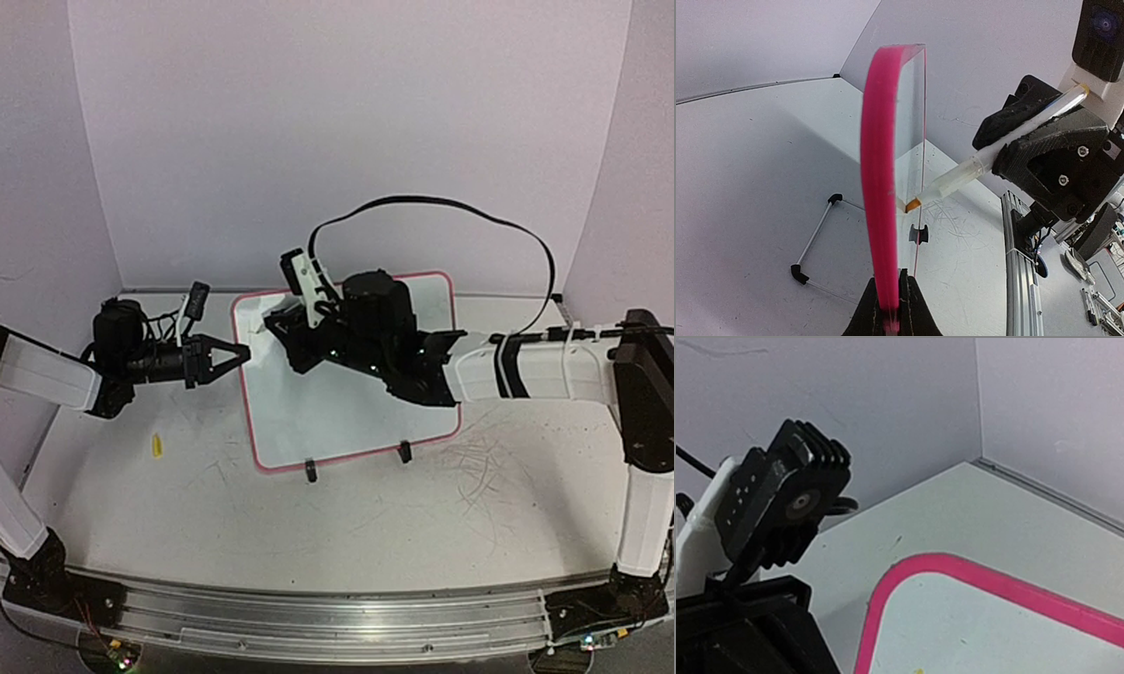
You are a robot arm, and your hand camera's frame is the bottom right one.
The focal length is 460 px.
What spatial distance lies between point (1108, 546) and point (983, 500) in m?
0.192

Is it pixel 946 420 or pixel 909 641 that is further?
pixel 946 420

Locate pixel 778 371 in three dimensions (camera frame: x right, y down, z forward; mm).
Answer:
(-146, -162, 521)

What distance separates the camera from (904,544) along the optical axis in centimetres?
56.7

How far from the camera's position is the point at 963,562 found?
0.126 metres

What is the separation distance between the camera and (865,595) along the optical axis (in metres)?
0.500

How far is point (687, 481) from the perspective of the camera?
19.74 inches

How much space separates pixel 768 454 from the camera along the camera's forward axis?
14.9 cm

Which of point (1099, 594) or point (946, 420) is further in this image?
point (946, 420)

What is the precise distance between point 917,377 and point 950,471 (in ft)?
0.519

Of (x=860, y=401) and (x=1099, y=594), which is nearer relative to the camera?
(x=1099, y=594)

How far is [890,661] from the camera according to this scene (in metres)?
0.141

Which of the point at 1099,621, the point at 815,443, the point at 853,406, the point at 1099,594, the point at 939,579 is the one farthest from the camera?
the point at 853,406

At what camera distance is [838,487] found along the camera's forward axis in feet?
0.564

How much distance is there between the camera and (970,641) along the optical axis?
4.90 inches

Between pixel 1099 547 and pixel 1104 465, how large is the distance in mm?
119

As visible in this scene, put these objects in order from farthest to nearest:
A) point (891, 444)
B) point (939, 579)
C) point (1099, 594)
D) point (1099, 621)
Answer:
1. point (891, 444)
2. point (1099, 594)
3. point (939, 579)
4. point (1099, 621)

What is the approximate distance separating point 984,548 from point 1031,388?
248mm

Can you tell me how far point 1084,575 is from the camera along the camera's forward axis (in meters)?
0.473

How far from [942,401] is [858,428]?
146mm

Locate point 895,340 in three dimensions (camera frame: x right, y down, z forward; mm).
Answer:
(-7, -227, 597)

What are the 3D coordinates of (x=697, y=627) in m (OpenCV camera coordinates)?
(-0.076, 0.044, 0.155)

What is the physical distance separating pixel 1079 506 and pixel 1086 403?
148 mm
